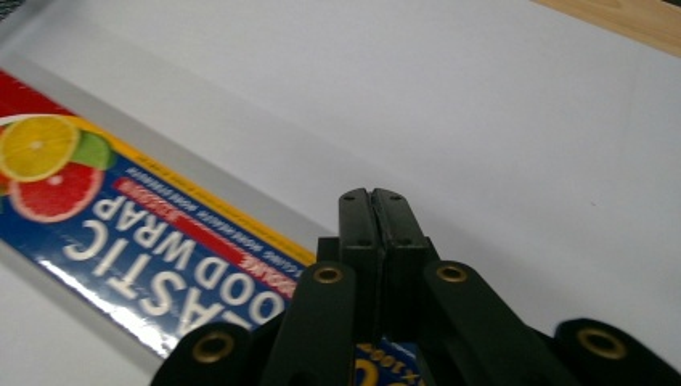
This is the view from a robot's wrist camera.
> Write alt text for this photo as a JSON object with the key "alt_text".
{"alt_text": "A closed black gripper above a plastic food wrap box with citrus fruit pictures, lying on a white surface"}
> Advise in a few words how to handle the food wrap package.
Grip gently across its narrow width, without crushing
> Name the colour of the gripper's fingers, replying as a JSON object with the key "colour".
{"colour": "black"}
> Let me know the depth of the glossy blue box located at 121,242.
15.3 cm
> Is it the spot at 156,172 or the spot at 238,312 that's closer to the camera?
the spot at 238,312
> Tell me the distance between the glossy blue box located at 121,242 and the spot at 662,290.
25.8 cm
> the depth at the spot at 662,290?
17.2 cm
